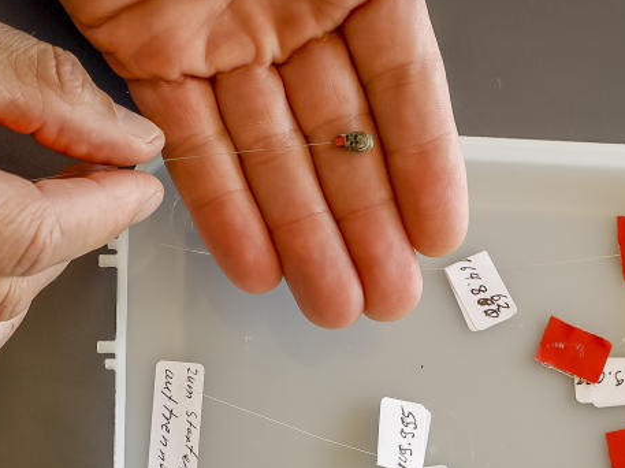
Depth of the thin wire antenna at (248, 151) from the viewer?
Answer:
around 359 millimeters
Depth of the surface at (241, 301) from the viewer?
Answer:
around 375 millimeters
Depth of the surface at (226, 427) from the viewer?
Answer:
around 371 millimeters
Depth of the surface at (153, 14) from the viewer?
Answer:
around 356 millimeters
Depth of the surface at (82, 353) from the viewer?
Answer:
around 371 millimeters
